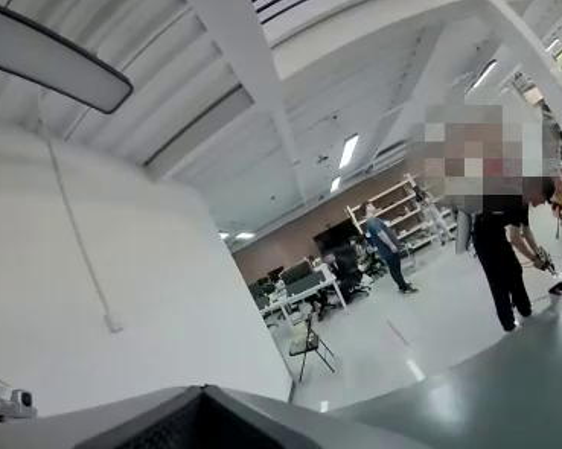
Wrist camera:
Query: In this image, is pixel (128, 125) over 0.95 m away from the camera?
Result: yes
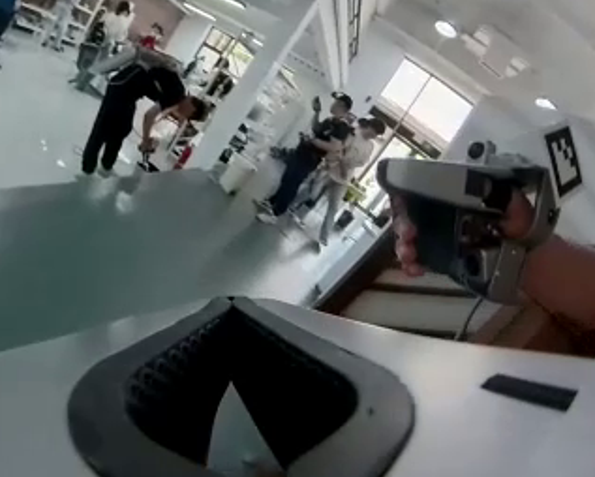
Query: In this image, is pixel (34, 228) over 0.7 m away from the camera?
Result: yes
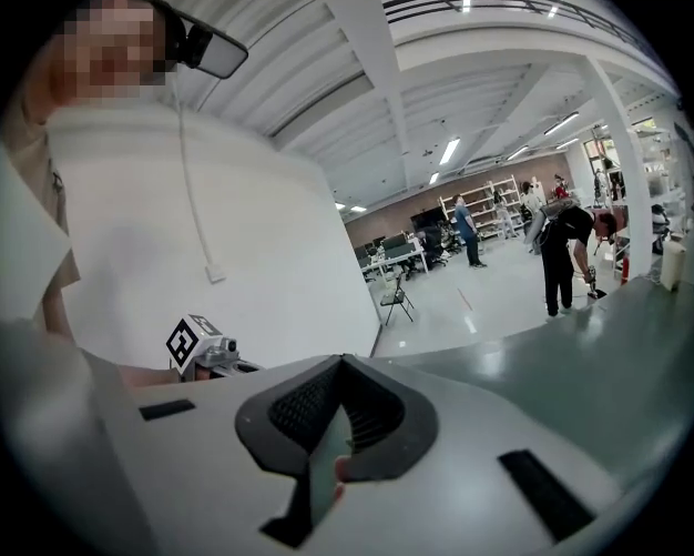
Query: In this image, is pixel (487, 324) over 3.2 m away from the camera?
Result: no
